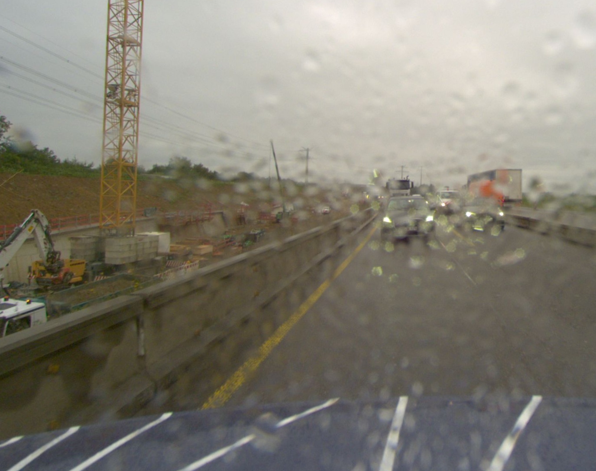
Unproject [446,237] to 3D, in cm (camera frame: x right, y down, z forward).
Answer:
(564, 13, 1404)

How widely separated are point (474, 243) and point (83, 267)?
2874 cm

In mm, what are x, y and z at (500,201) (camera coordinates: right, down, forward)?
(14398, -2280, 25192)

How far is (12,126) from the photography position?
2694 inches

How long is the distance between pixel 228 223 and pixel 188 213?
59.9 ft

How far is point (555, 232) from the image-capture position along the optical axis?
11858mm

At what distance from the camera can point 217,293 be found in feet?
15.3

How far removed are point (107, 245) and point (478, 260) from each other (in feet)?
103

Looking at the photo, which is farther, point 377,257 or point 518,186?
point 518,186

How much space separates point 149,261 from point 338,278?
111ft

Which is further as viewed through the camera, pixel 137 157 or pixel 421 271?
pixel 137 157

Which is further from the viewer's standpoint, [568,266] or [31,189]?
[31,189]

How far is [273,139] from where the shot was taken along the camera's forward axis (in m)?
76.8

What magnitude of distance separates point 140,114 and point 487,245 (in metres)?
32.5

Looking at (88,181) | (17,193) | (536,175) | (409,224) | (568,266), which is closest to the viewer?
(568,266)

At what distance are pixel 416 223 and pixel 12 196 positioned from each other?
166ft

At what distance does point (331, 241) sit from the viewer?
10.9 metres

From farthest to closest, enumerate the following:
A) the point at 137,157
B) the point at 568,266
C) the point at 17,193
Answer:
the point at 17,193 → the point at 137,157 → the point at 568,266

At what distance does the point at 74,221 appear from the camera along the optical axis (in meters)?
47.2

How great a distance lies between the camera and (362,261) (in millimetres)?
10133

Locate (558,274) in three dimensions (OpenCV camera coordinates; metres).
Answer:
(5.26, 0.86, 6.99)

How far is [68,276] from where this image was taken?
28.1m

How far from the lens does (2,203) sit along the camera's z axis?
4867cm
